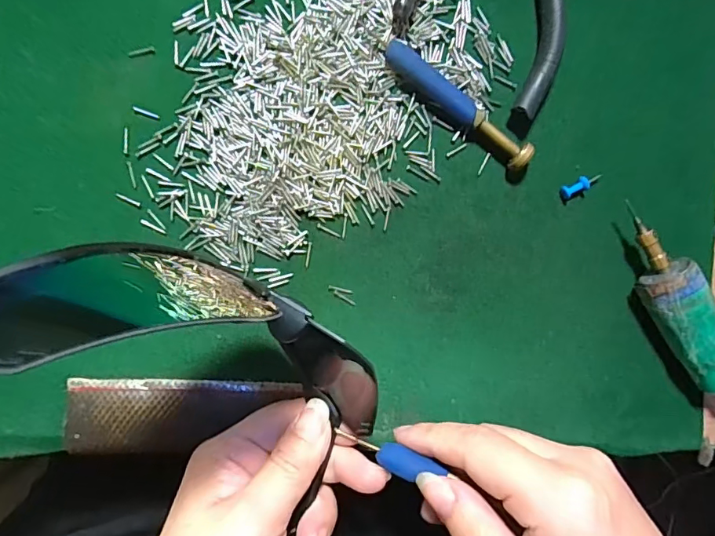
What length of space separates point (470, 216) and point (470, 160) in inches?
1.12

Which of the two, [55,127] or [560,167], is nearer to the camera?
[55,127]

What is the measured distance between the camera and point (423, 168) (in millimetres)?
245

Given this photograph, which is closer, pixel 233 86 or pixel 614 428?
pixel 233 86

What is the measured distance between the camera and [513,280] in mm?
251

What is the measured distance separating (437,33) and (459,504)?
214 mm

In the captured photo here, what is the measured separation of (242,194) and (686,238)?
0.230 metres

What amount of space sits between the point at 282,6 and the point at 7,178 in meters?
0.150

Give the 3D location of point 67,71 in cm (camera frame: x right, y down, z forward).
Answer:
(-13.3, -9.1, 22.9)

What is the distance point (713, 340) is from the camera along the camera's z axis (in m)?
0.233

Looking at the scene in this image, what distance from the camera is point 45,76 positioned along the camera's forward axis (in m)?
0.228

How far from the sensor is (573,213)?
253 mm

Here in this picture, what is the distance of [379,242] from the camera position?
0.244 metres

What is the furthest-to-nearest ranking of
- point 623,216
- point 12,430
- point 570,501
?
1. point 623,216
2. point 12,430
3. point 570,501

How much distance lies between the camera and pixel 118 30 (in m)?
0.231

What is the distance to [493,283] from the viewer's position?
250 mm

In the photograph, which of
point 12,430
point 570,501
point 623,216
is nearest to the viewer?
point 570,501

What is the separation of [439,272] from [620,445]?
0.134m

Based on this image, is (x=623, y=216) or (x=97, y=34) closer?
(x=97, y=34)

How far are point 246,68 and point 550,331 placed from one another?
201 millimetres

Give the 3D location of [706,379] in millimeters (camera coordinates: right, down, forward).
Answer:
(174, 55, 241)

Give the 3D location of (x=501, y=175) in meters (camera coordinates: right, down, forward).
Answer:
(0.074, -0.047, 0.250)

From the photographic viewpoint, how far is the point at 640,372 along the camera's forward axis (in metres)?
0.258
